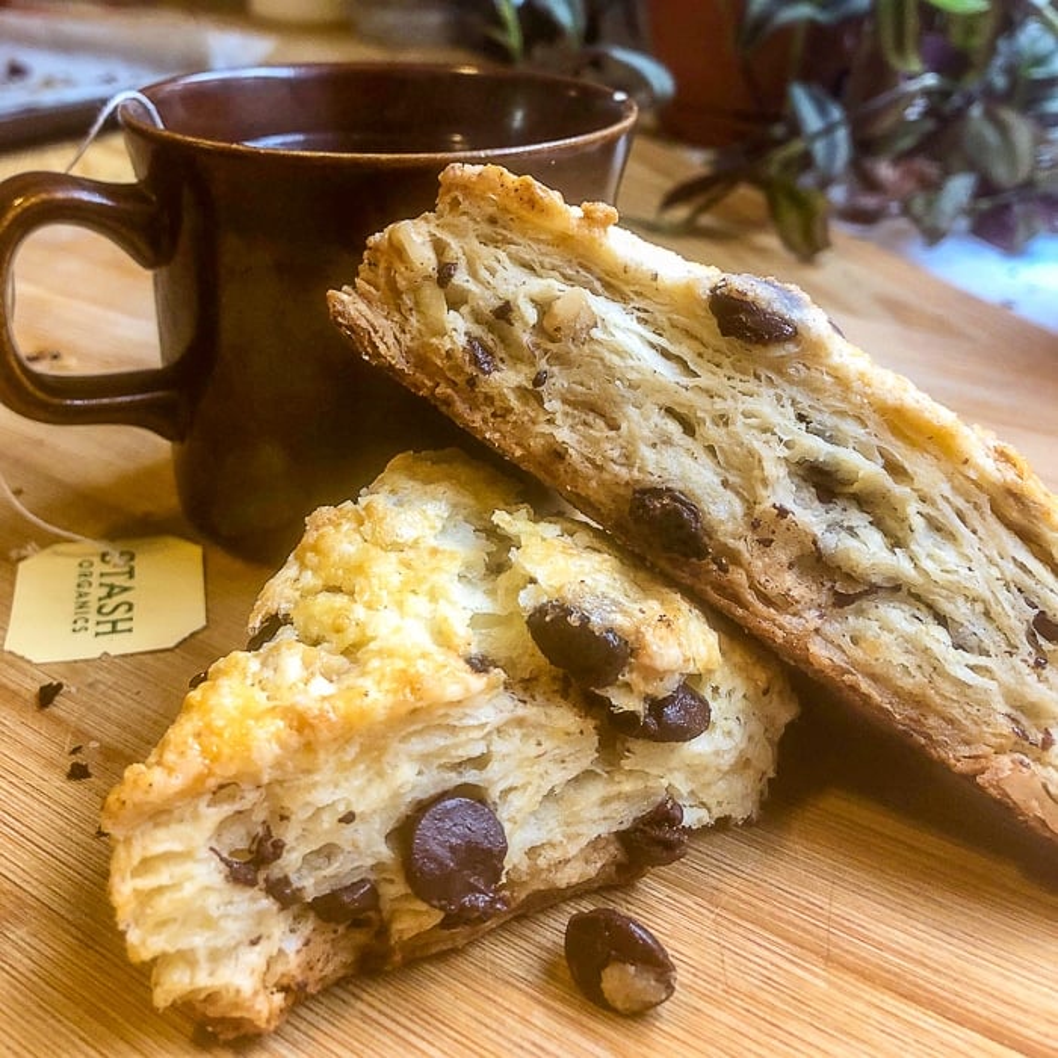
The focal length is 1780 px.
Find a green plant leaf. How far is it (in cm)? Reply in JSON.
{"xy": [821, 129], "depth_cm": 45.4}
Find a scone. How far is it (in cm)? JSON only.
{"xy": [430, 748], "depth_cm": 23.2}
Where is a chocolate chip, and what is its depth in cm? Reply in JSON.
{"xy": [457, 859], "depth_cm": 23.2}
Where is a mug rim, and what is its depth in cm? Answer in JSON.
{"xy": [422, 70], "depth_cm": 32.1}
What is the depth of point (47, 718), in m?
0.271
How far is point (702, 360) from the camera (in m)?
0.253
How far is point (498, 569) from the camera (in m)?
0.255
